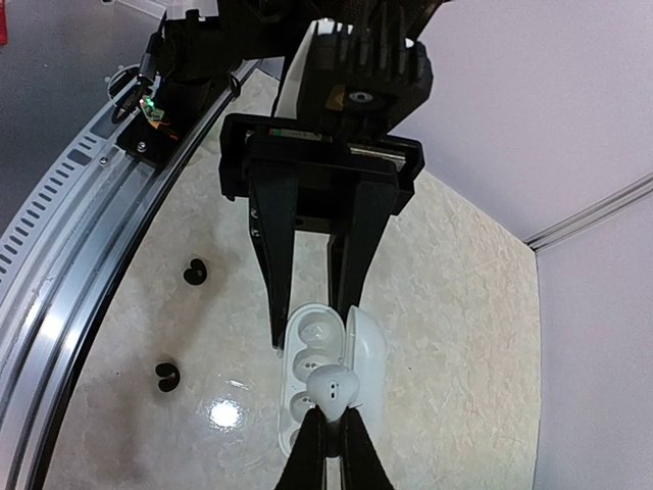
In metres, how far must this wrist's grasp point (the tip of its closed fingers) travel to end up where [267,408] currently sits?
0.26

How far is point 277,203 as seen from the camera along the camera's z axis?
5.67 inches

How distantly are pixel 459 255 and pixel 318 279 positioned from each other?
0.28 meters

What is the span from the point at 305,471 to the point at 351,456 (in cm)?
1.1

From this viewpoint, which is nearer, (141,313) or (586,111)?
(141,313)

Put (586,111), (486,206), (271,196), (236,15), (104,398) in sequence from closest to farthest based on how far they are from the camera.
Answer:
(271,196), (236,15), (104,398), (586,111), (486,206)

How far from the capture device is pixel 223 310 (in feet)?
1.11

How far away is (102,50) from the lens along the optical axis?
0.37 meters

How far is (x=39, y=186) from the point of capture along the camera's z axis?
0.910 feet

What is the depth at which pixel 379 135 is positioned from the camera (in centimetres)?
12.4

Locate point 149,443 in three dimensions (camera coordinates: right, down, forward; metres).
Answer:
(-0.161, 0.180, 0.250)

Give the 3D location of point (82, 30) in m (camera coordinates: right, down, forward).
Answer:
(-0.371, -0.322, 0.364)

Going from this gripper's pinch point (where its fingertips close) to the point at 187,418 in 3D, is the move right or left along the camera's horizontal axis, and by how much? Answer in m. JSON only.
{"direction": "left", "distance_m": 0.132}

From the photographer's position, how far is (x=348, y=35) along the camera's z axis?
0.08 meters

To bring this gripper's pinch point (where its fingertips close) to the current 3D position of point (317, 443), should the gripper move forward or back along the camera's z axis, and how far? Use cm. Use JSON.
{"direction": "back", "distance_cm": 2.1}

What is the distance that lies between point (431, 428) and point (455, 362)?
0.348 ft

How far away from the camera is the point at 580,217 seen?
2.104 feet

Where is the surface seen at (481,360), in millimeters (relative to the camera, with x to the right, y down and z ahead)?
(240, 184, 491)

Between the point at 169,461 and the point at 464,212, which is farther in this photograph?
the point at 464,212

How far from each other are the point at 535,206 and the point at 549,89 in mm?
297

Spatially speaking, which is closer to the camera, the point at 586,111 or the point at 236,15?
the point at 236,15

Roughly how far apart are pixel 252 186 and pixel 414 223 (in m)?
0.42

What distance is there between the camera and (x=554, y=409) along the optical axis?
51.4 cm

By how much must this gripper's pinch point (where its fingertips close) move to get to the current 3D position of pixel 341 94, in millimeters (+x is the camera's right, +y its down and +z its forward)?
(3, -97, 4)

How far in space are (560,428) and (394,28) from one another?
2.306 feet

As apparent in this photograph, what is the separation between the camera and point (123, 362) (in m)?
0.27

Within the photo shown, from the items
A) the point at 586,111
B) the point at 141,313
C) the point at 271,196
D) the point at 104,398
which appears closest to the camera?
the point at 271,196
